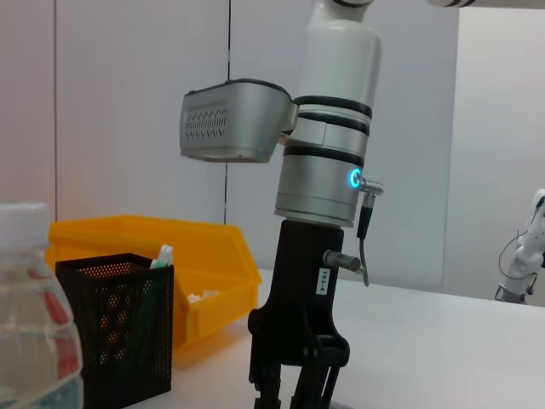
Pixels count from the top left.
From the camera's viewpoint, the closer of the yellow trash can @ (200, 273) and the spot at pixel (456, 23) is the yellow trash can @ (200, 273).
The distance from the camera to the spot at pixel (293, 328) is 34.3 centimetres.
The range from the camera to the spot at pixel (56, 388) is 21.8 centimetres.
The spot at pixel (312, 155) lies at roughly 35.2 centimetres from the camera.
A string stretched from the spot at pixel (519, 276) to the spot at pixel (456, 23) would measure 125.5 centimetres.
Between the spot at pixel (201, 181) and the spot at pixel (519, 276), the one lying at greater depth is the spot at pixel (519, 276).
